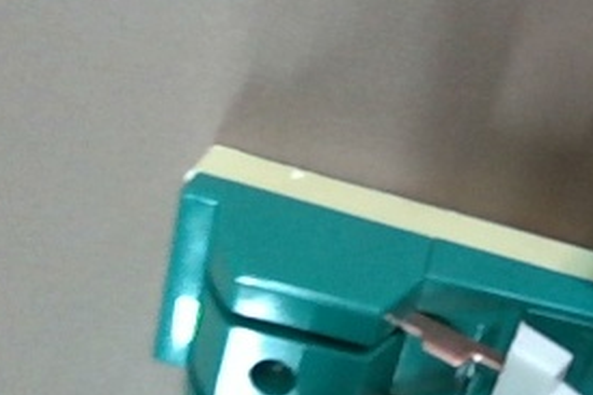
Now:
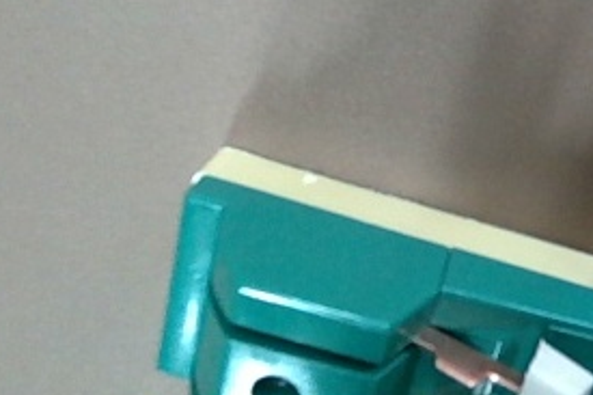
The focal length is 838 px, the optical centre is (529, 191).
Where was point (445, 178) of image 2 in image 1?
[427, 172]
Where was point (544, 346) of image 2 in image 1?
[524, 327]
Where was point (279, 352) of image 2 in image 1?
[275, 337]
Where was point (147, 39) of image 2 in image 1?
[139, 43]
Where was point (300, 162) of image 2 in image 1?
[288, 159]
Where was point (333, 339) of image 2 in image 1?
[325, 324]
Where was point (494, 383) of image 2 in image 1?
[478, 362]
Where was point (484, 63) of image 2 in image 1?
[462, 63]
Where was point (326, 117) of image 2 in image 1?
[312, 115]
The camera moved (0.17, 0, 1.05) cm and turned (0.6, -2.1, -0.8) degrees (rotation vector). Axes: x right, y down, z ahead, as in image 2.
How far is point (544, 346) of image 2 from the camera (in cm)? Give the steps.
Match in image 1: (524, 327)
Lens distortion: small
Without the rotation = (524, 327) rotated by (-0.6, 2.1, 0.8) degrees = (553, 336)
Parallax in y = 336 - 346 = -10 px
Pixels from centre = 336 - 191 = 145 px
Depth = (focal length * move down - pixels from centre * move ahead) / parallax = (838 * 0 - 145 * 1.05) / (-10) = (0 - 152.25) / (-10) = -152.25 / (-10) = 15.2 cm
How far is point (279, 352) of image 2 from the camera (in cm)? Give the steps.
Match in image 1: (275, 337)
Lens distortion: small
Without the rotation = (275, 337) rotated by (-0.6, 2.1, 0.8) degrees = (306, 341)
Parallax in x = 306 - 279 = 27 px
Pixels from centre = 306 - 529 = -223 px
Depth = (focal length * move right - pixels from centre * move ahead) / parallax = (838 * 0.17 - (-223) * 1.05) / 27 = (142.46 - (-234.15)) / 27 = 376.61 / 27 = 13.9 cm
